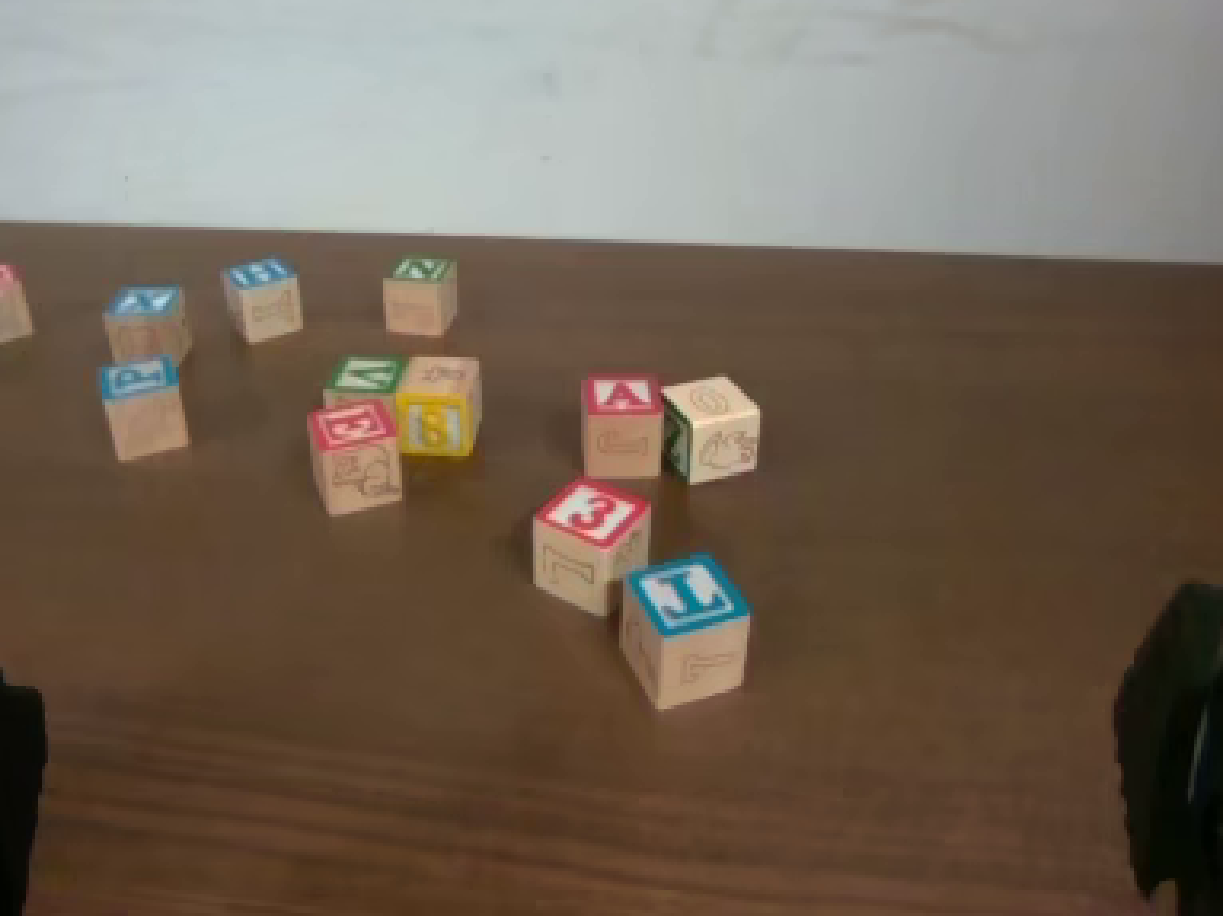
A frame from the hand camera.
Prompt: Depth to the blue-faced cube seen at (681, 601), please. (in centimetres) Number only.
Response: 31.5

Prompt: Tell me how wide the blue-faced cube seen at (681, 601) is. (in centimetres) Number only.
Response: 4.1

